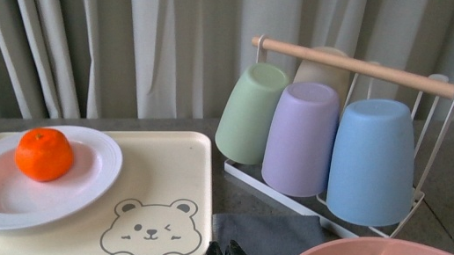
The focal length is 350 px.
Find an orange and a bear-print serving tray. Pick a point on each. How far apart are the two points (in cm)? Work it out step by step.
Orange: at (43, 150), depth ≈ 45.6 cm
Bear-print serving tray: at (151, 219), depth ≈ 42.7 cm
Difference in the image plane ≈ 16.8 cm
Depth difference = 45.6 - 42.7 = 2.9 cm
Distance = √(difference in the image plane² + depth difference²) = √(16.8² + 2.9²) = 17.0 cm
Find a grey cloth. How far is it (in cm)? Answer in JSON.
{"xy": [272, 239], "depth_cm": 37.9}
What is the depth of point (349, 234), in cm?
38.6
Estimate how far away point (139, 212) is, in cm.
43.9
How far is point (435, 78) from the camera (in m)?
0.35
